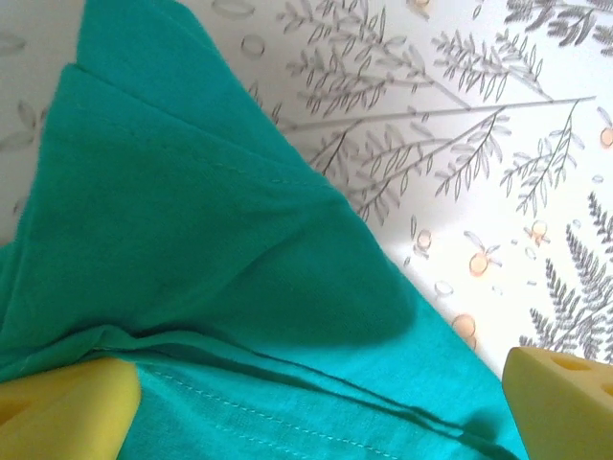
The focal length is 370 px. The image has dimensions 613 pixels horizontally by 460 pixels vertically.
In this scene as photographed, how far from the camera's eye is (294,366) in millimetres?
108

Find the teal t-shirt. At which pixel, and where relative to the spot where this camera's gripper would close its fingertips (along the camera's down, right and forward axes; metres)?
(192,240), offset (-0.032, -0.032, 0.001)

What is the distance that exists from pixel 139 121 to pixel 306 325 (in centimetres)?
6.9

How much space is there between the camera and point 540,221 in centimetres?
14.8

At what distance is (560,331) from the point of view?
15.5cm

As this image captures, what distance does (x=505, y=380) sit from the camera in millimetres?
94

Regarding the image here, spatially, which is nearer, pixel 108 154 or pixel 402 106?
pixel 108 154

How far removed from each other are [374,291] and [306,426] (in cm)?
4.5

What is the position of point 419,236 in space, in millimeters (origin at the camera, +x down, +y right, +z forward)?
(2, 37, 128)

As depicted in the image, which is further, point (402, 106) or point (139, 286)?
point (402, 106)

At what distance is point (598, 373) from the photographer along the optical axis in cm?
7.5

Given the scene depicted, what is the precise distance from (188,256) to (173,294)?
10 mm

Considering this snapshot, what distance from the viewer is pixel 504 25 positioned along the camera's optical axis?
0.14 m

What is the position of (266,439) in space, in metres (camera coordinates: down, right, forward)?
(0.060, -0.012, 0.106)

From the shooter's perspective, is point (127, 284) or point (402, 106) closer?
point (127, 284)

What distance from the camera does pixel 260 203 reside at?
0.10 meters

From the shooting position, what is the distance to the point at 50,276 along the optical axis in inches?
3.35

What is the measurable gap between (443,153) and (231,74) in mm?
76
